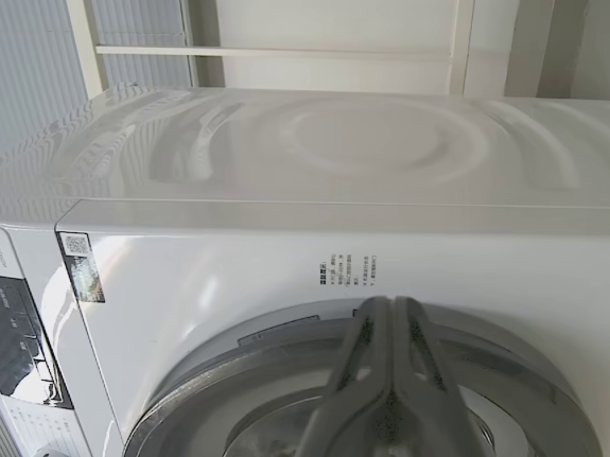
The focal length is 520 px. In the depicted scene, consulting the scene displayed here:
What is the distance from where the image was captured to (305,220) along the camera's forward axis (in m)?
0.398

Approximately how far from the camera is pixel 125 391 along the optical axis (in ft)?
1.576

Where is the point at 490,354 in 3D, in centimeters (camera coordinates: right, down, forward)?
(13.7, 9.4, 36.7)

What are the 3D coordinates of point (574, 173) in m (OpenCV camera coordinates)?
(0.253, -0.052, 0.454)

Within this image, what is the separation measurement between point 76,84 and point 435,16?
809 millimetres

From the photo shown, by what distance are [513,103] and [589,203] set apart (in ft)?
0.981

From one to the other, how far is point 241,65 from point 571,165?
0.840 metres

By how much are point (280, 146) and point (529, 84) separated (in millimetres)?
688

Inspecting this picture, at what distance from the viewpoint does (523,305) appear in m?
0.393

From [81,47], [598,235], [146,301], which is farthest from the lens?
[81,47]

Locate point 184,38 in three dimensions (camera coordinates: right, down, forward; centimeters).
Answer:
(-25.5, -40.8, 113.7)

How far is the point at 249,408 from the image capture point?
453 millimetres

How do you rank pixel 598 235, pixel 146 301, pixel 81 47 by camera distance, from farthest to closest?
pixel 81 47 > pixel 146 301 > pixel 598 235

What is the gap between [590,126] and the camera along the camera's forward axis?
0.567m

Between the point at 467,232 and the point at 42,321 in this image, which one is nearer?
the point at 467,232

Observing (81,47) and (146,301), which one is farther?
(81,47)

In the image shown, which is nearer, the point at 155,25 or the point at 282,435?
the point at 282,435

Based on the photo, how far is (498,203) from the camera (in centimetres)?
40.8

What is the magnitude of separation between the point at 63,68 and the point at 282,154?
908mm

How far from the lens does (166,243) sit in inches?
15.62

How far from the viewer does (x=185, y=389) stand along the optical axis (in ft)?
1.360

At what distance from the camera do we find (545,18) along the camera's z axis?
910mm

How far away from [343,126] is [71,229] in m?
0.299
